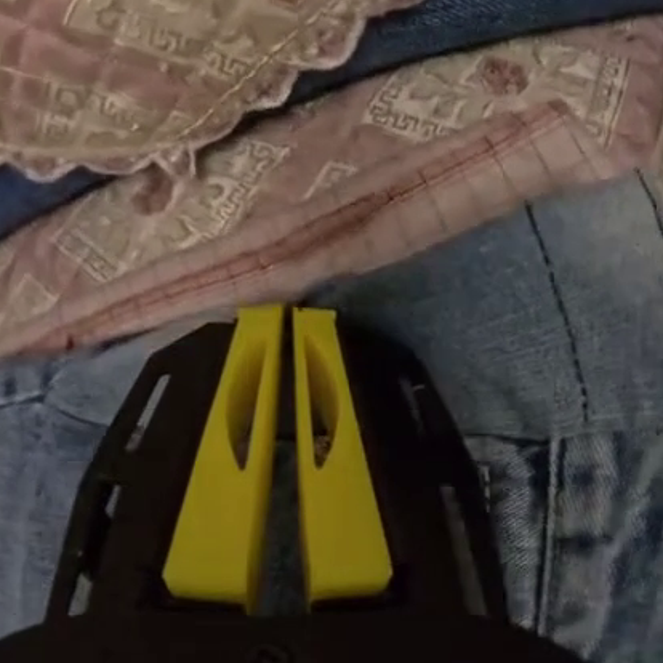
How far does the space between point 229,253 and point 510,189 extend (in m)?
0.18

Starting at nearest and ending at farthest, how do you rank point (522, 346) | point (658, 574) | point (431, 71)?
point (658, 574) → point (522, 346) → point (431, 71)

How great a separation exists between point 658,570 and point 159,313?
29.2cm

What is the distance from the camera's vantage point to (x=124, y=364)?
0.25 meters

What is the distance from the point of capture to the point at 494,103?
0.877 feet

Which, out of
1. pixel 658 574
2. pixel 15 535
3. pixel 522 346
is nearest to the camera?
pixel 658 574

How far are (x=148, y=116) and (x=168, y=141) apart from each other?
27 mm

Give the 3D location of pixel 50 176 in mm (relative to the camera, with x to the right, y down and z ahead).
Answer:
(-194, -107, 264)

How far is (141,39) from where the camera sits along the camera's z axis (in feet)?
0.67

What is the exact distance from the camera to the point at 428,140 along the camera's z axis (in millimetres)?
272

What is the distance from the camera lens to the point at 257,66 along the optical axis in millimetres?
238

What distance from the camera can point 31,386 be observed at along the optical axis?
266 millimetres

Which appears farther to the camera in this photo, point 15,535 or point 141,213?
point 141,213

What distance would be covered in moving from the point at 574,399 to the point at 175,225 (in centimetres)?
27.5

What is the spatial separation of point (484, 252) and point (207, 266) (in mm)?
174

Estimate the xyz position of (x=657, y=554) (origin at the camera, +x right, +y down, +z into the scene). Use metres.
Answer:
(0.118, 0.080, 0.127)

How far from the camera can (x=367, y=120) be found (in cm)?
29.6

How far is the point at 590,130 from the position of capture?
24.2 cm

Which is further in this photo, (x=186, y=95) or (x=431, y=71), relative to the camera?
(x=431, y=71)

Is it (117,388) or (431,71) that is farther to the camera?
(431,71)

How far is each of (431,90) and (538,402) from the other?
0.766ft

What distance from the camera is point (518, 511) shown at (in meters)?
0.16

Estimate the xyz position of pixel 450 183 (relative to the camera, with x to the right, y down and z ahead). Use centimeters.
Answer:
(7.1, -8.7, 25.4)
